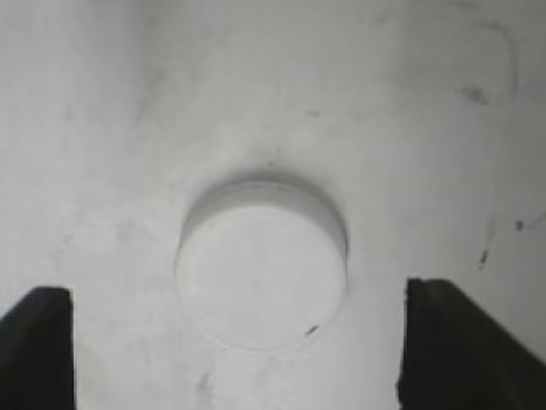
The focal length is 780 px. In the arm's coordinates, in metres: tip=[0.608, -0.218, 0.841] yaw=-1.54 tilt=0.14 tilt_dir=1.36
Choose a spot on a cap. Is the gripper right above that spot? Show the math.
Cap: at (261, 265)
Where the gripper would land: (267, 206)
Error right in the image: about 0.000 m
Error up in the image: about -0.013 m
Image right, in the arm's axes = (cos(yaw), sin(yaw)) = (cos(-1.54), sin(-1.54)) = (0.031, -1.000)
Image up, in the arm's axes = (-sin(yaw), cos(yaw)) = (1.000, 0.031)
Move = error right * image right + error up * image up = 0.000 * (0.031, -1.000) + (-0.013) * (1.000, 0.031) = (-0.013, 0.000) m
Goal = tip + move = (0.608, -0.218) + (-0.013, 0.000) = (0.595, -0.218) m
Length of the move = sqrt((-0.013)^2 + 0.000^2) = 0.013 m
Lined up (within 0.02 m)? 0.013 < 0.02, so yes
